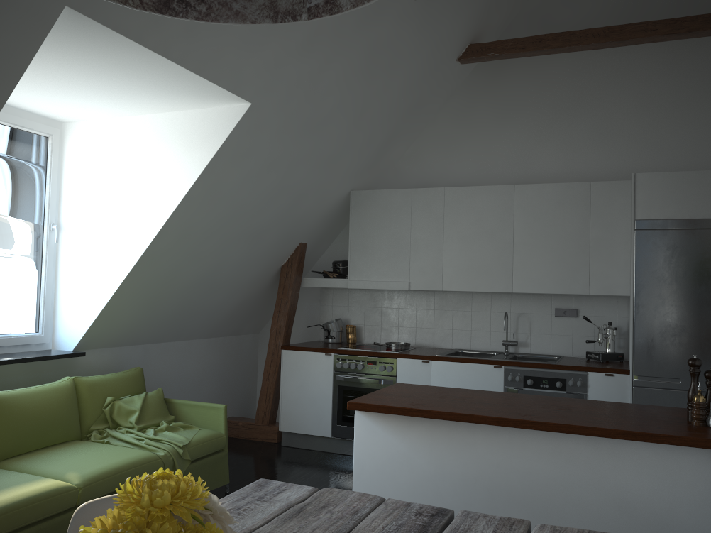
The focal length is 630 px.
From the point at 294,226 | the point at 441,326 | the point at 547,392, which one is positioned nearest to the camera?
the point at 547,392

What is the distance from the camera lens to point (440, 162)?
19.7ft

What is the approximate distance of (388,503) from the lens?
194cm

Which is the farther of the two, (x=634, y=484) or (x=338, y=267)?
(x=338, y=267)

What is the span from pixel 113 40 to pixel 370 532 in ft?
8.22

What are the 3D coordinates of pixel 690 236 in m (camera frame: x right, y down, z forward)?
(2.37, -0.21, 4.46)

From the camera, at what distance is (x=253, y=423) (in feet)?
19.5

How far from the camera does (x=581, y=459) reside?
2.58m

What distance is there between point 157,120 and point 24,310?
23.1 m

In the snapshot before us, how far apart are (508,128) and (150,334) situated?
3.62 meters

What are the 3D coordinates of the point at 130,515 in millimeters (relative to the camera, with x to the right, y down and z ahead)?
(-321, 355, 899)

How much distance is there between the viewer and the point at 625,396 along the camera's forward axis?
4603mm

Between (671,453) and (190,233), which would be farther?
(190,233)

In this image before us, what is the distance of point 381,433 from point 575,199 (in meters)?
3.02

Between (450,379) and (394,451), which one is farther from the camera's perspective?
(450,379)

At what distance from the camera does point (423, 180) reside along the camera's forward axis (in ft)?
19.9

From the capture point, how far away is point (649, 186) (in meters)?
4.60

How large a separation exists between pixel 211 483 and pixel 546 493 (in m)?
2.46

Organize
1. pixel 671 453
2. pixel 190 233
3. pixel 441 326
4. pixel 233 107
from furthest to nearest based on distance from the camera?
pixel 441 326 → pixel 190 233 → pixel 233 107 → pixel 671 453

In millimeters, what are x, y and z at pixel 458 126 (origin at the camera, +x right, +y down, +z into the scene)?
(972, -1325, 5958)

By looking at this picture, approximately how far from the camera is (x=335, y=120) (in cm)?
480

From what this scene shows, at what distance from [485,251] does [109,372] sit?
10.4 ft

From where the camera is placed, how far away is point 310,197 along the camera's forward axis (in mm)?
5384
